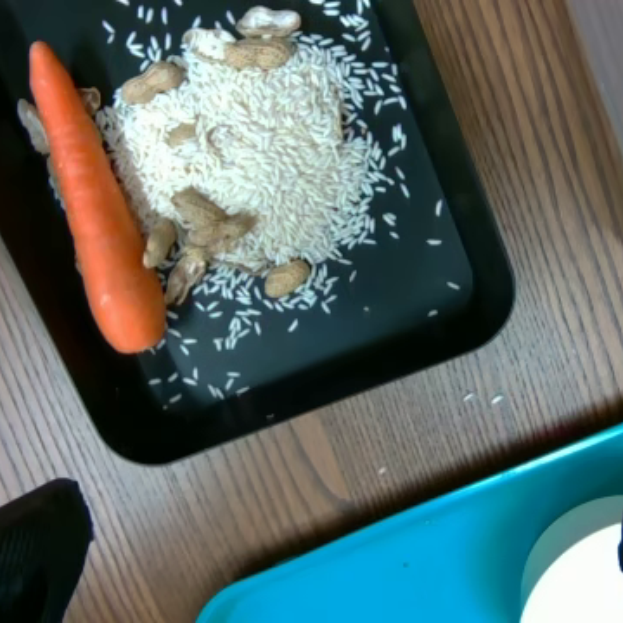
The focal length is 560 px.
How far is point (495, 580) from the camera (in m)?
0.286
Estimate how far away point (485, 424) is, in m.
0.276
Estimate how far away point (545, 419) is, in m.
0.274
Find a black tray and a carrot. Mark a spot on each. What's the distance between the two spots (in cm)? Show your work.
Black tray: at (364, 345), depth ≈ 26.8 cm
Carrot: at (122, 284), depth ≈ 23.9 cm
Difference in the image plane ≈ 10.7 cm
Depth difference = 26.8 − 23.9 = 2.9 cm
Distance = √(difference in the image plane² + depth difference²) = √(10.7² + 2.9²) = 11.1 cm
